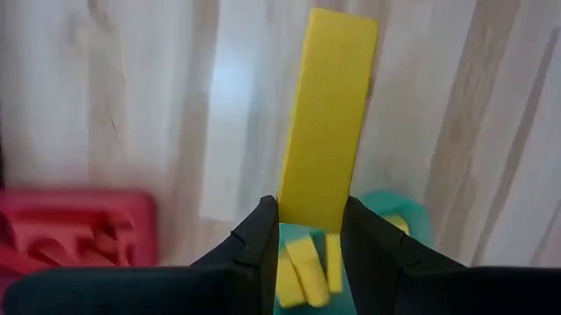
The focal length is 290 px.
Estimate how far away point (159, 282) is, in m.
0.035
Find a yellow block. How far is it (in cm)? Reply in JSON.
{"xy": [342, 36], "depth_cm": 9.6}
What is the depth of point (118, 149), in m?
0.318
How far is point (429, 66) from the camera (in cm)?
30.9
